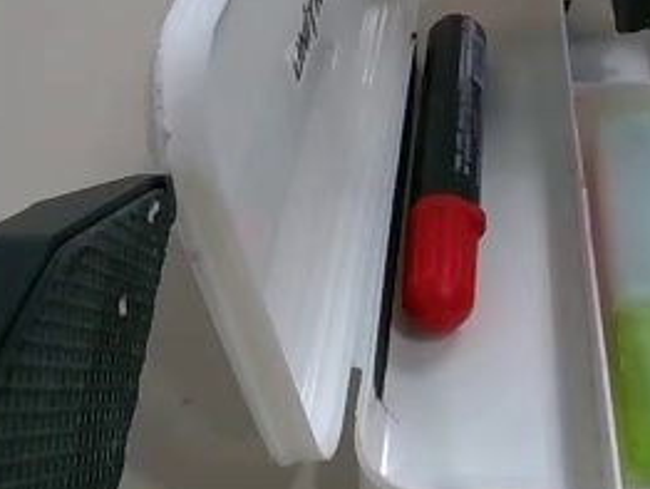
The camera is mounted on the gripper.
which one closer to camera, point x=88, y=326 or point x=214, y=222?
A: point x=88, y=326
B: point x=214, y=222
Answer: A
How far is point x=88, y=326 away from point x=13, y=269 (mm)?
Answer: 9 mm
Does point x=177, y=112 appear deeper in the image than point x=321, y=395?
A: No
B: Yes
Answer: A
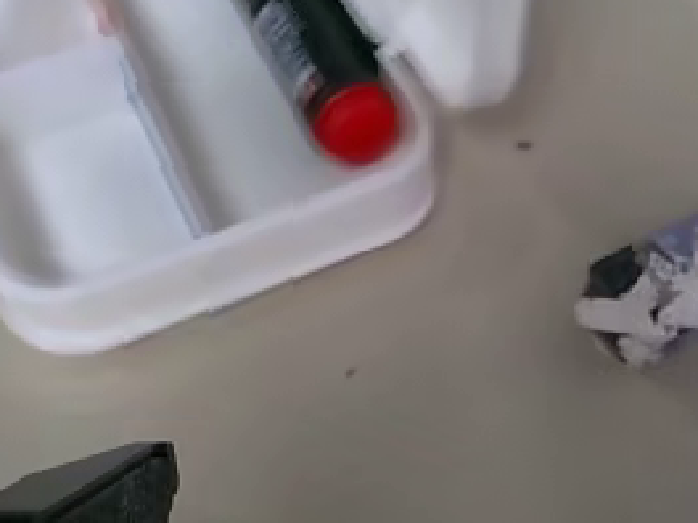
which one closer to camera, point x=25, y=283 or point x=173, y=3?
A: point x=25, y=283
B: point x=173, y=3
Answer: A
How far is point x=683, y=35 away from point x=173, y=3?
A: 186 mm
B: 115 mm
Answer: B
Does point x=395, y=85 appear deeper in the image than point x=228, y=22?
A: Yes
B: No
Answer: B
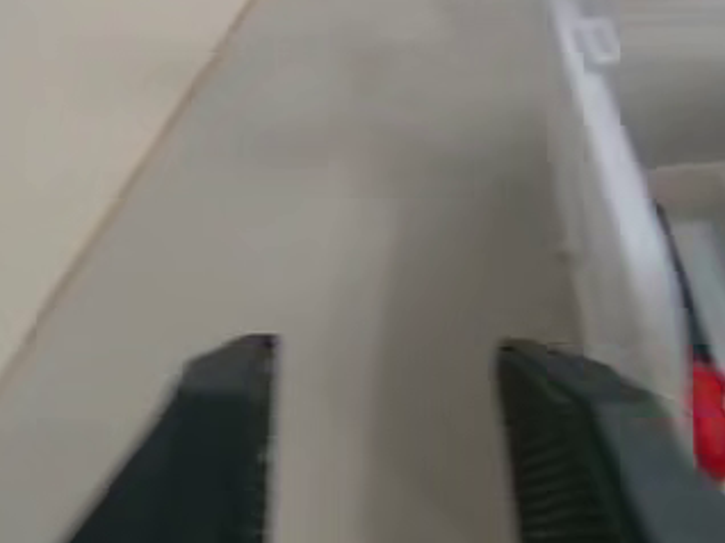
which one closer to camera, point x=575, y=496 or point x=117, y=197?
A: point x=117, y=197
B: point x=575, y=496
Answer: B
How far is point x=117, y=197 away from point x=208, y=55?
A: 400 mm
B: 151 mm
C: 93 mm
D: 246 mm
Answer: B
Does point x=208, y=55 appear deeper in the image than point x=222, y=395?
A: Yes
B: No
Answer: A
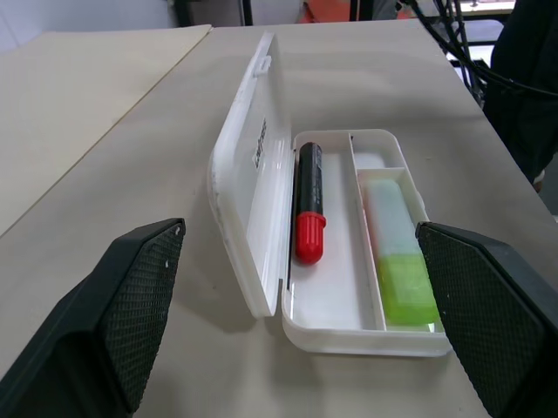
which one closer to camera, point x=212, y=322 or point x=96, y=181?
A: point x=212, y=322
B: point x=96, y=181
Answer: A
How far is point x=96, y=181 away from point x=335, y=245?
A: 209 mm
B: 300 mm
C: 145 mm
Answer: A
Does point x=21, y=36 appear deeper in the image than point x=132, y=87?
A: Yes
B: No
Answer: A
